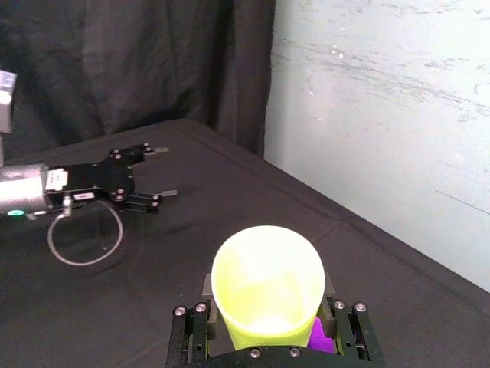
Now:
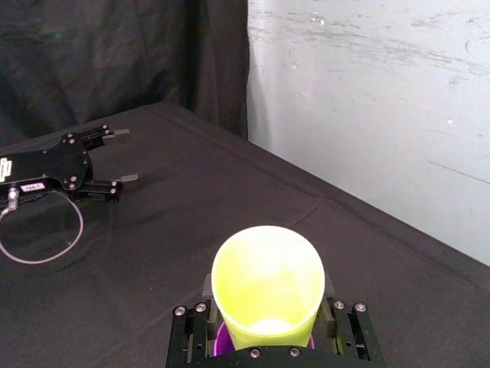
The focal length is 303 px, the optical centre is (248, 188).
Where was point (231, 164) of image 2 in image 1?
[252, 183]
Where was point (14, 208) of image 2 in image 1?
[68, 214]
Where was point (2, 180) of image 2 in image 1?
[60, 189]
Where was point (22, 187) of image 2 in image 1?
[75, 196]
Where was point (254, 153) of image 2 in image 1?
[273, 174]
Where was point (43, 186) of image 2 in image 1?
[93, 196]
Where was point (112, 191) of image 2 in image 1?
[154, 204]
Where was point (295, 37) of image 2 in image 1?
[315, 66]
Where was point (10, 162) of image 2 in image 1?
[66, 172]
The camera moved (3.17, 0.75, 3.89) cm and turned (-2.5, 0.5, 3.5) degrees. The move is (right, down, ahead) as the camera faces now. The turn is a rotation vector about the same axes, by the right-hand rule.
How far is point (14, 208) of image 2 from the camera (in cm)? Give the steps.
In image 1: (68, 214)
Lens distortion: small
Without the rotation = (68, 214) rotated by (2.5, -0.5, -3.5) degrees = (67, 212)
Parallax in x = 67 − 14 = 53 px
Pixels from centre = 67 − 248 = -181 px
Depth = (focal length × move right − pixels from centre × move ahead) / parallax = (303 × 3.17 − (-181) × 3.89) / 53 = (960.51 − (-704.09)) / 53 = 1664.6 / 53 = 31.4 cm
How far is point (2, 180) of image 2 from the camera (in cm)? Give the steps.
In image 1: (60, 189)
Lens distortion: small
Without the rotation = (60, 189) rotated by (2.5, -0.5, -3.5) degrees = (56, 187)
Parallax in x = 56 − 2 = 54 px
Pixels from centre = 56 − 248 = -192 px
Depth = (focal length × move right − pixels from centre × move ahead) / parallax = (303 × 3.17 − (-192) × 3.89) / 54 = (960.51 − (-746.88)) / 54 = 1707.39 / 54 = 31.6 cm
